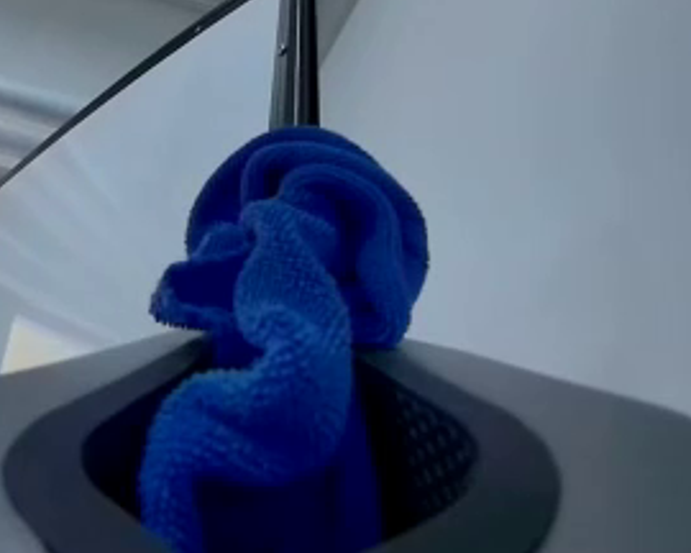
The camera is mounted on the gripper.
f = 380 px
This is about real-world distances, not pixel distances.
Calculate the distance from the spot at pixel (392, 326) to the spot at pixel (154, 413). -> 2.3 inches
Distance from the spot at pixel (543, 131) to the spot at pixel (387, 103)? -> About 14.7 inches, straight-line.
How far away does the spot at pixel (85, 62) sit from the point where this was shot? -> Close to 50.0 inches.
Please give distance of the spot at pixel (385, 147) from the spot at pixel (408, 78). -> Approximately 5.6 inches.
which one closer to camera, the spot at pixel (543, 131) or the spot at pixel (392, 326)? -> the spot at pixel (392, 326)
I'm trying to figure out if the spot at pixel (408, 78) or the spot at pixel (154, 413) is closer to the camera. Which? -> The nearer one is the spot at pixel (154, 413).
